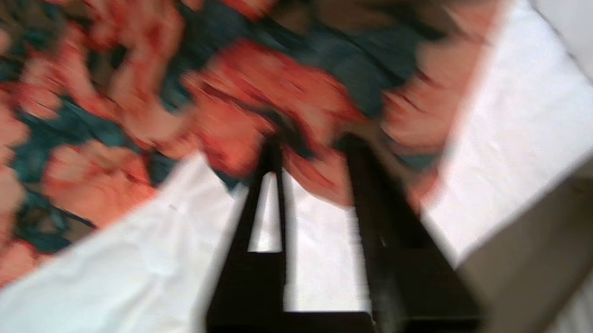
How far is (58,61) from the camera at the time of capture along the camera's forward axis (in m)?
0.359

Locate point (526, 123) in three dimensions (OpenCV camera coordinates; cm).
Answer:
(42.6, -8.1, 66.2)

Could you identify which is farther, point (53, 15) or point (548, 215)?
point (548, 215)

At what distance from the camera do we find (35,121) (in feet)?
1.160

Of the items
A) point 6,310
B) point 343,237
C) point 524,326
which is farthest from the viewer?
point 524,326

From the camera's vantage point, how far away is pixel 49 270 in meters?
0.371

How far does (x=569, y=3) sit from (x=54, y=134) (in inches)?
33.47

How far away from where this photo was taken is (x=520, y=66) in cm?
65.9

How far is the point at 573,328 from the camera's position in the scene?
105.6 cm

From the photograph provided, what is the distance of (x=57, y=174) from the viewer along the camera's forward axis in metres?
0.368

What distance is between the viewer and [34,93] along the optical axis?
0.351 m

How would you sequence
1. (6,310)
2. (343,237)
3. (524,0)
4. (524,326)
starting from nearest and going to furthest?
1. (6,310)
2. (343,237)
3. (524,0)
4. (524,326)

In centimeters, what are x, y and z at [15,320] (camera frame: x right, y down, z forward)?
(-28.9, 15.9, 35.7)

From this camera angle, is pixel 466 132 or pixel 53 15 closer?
pixel 53 15

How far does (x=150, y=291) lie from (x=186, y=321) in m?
0.058

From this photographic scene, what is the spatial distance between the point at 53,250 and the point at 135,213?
3.43 inches

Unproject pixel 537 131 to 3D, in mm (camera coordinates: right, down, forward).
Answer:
(456, -67, 674)

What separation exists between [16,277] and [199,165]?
0.713 feet

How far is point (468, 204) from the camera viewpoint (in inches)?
23.88

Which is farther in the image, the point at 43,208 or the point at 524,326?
the point at 524,326

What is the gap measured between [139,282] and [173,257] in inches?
1.78

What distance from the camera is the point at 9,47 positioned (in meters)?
0.349

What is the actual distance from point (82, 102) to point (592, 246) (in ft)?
5.429
